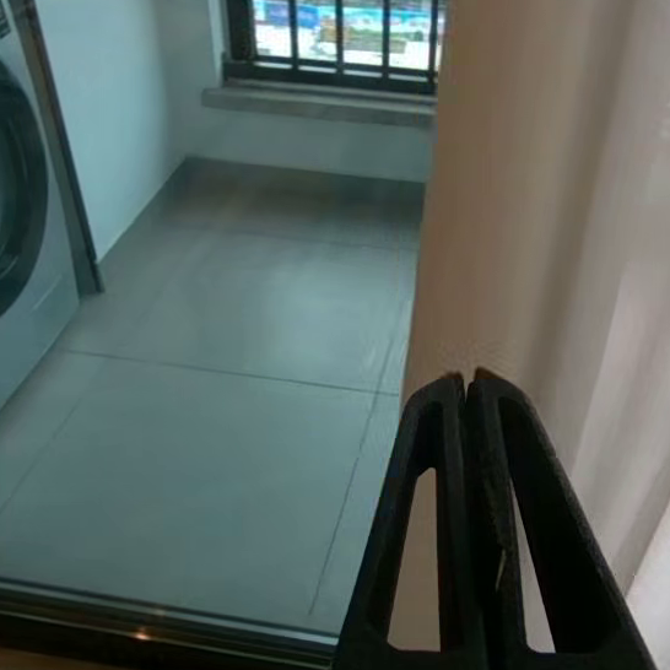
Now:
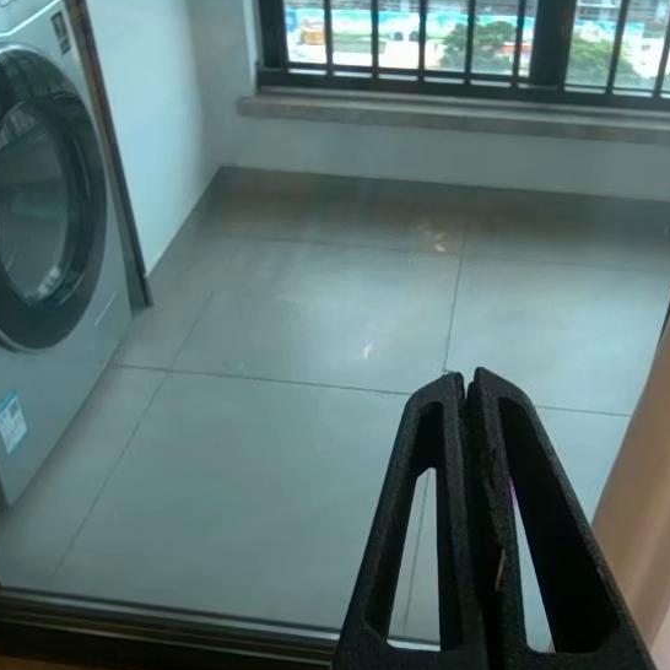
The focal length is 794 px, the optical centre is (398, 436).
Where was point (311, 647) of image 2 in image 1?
[207, 635]
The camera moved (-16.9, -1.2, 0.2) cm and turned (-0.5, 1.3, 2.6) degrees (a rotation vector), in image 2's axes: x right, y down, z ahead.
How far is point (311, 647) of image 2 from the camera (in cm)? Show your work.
Match in image 1: (207, 635)
Lens distortion: small
With the camera's turn undone = (207, 635) rotated by (0.5, -1.3, -2.6) degrees = (197, 638)
Disparity in x = 197 - 311 = -114 px
Pixels from centre = 197 - 398 = -201 px
Depth = (focal length × move right - pixels from centre × move ahead) / disparity = (794 × (-16.9) - (-201) × 0.2) / (-114) = (-13418.6 - (-40.2)) / (-114) = -13378.4 / (-114) = 117.4 cm
